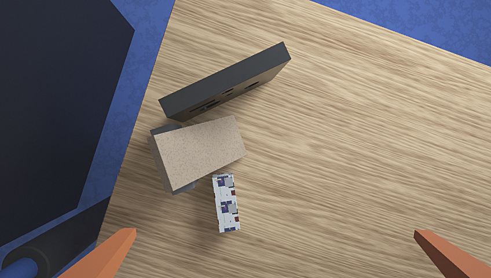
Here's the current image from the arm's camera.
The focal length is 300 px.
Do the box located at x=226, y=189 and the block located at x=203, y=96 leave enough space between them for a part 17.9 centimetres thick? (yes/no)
no
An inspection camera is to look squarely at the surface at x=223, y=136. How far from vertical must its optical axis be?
52°
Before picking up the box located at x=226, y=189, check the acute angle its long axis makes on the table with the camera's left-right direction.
82°
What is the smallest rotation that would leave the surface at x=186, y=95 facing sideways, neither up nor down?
90°
